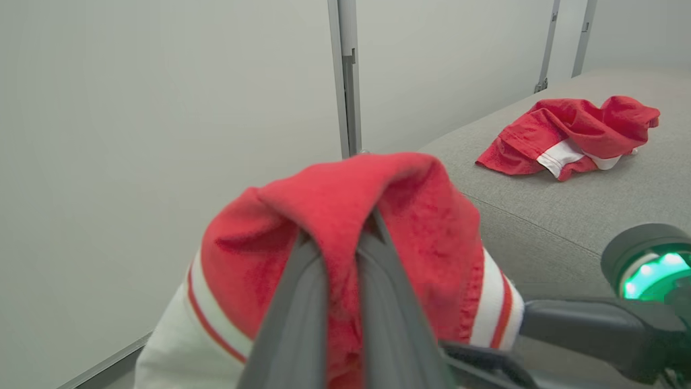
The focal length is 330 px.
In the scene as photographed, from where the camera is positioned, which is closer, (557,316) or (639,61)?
(557,316)

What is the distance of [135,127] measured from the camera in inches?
20.03

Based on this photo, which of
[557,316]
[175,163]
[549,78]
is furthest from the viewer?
[549,78]

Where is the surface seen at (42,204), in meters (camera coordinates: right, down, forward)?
(-0.435, 0.015, 0.468)

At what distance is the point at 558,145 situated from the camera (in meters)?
0.45

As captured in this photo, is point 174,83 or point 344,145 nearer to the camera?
point 174,83

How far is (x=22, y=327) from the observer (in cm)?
50.8

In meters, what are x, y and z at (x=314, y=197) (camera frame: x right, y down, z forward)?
(-0.008, 0.001, 0.084)

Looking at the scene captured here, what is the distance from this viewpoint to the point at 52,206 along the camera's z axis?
0.48 m

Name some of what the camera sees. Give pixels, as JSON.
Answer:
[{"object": "red cloth", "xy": [338, 207]}]

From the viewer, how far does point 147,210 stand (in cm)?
57.1

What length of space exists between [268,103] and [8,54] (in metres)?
0.37

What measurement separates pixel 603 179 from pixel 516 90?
104.5 cm

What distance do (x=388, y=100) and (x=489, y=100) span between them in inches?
22.16

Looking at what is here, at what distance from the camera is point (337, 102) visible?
758 mm

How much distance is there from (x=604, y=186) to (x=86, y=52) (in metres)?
0.73

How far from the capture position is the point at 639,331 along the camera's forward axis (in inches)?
3.89

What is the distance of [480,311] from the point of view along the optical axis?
0.11 m
